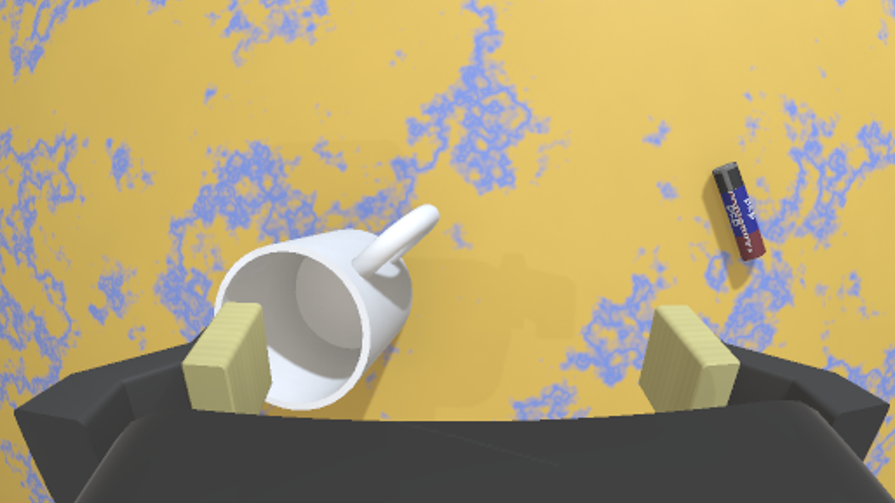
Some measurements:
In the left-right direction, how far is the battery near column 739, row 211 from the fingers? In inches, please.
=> Right by 6.0 in
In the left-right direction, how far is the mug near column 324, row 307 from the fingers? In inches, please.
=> Left by 2.4 in
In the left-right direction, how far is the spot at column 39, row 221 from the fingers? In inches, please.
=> Left by 11.5 in
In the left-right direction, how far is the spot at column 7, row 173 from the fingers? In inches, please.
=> Left by 13.1 in
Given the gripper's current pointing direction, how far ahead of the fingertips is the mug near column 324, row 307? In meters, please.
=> Roughly 0.159 m
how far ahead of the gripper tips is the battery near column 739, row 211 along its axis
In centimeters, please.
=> Roughly 12.8 cm
